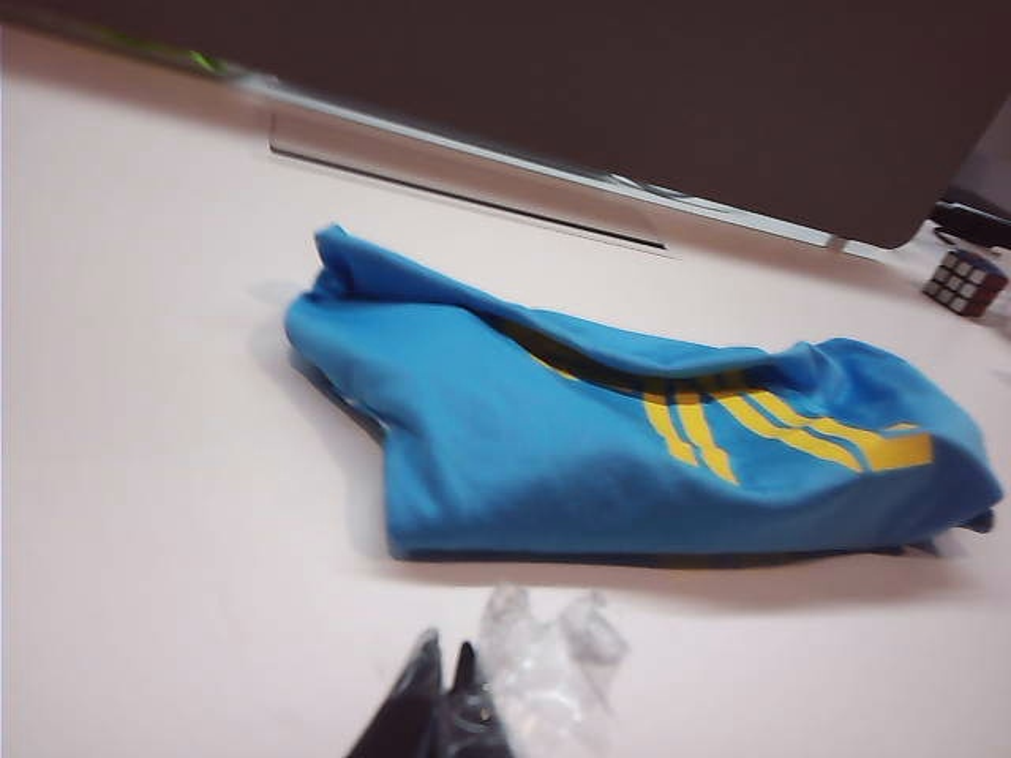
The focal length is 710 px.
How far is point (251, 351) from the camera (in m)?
0.359
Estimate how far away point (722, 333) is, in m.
0.582
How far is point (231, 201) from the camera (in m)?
0.480
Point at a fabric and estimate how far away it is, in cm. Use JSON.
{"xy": [545, 433], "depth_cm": 31.0}
